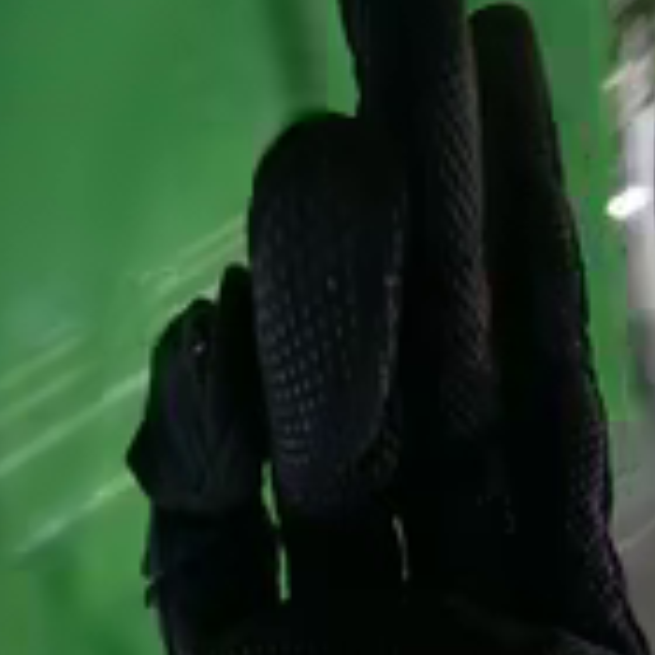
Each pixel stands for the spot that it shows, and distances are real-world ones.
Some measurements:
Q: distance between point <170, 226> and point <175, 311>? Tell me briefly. Looks like 0.11 meters.
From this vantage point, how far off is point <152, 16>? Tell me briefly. 1.20 meters, roughly.
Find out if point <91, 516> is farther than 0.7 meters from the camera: Yes.
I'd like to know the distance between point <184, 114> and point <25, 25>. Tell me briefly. Roughly 0.31 meters in a straight line.
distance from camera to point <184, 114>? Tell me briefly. Around 1.23 meters.
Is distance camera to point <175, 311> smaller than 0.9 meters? No.
